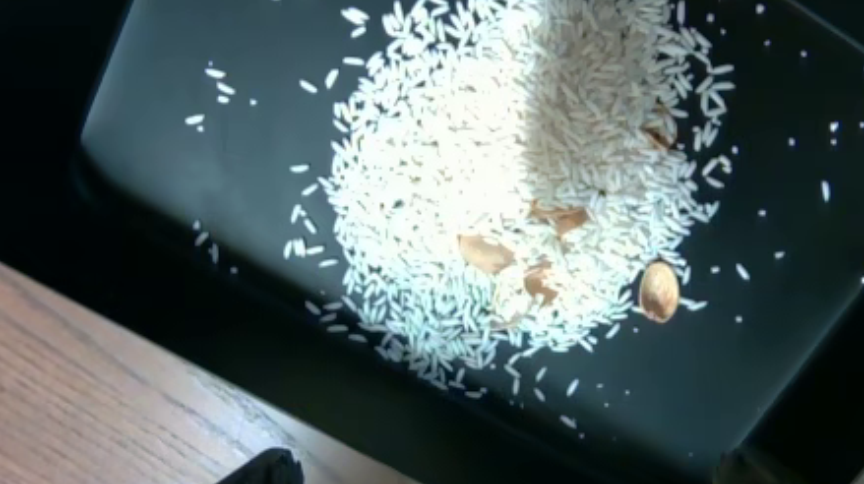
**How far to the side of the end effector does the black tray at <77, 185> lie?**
14.1cm to the left

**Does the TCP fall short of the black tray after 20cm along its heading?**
No

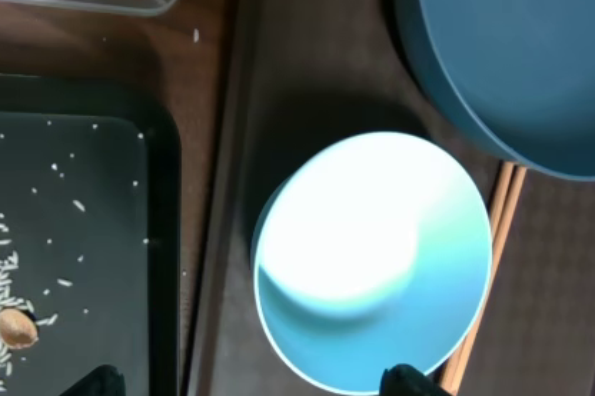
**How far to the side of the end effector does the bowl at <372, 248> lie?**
6.7cm to the right

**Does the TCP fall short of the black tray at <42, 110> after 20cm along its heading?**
No

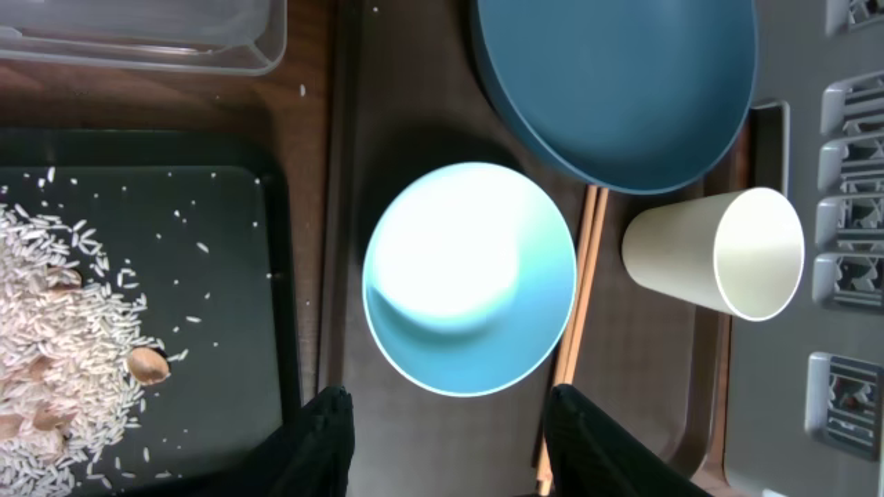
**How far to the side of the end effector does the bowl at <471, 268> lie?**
1.6cm to the right

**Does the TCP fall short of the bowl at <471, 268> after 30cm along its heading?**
No

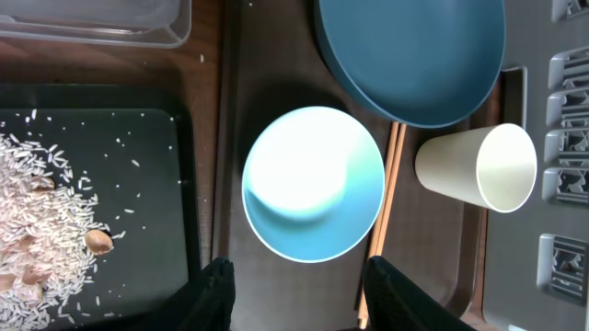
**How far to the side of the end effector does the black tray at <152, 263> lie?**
11.2cm to the left

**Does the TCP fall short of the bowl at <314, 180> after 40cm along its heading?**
No

